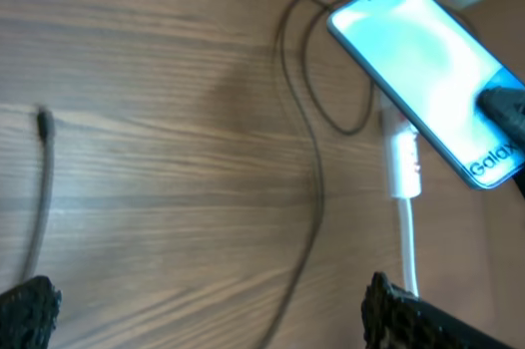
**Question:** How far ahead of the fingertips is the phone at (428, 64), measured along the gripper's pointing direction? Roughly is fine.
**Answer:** 16 cm

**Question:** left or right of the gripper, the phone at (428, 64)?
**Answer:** Right

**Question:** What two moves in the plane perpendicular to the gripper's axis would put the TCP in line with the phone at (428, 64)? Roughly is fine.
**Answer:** 15 cm right, 5 cm up

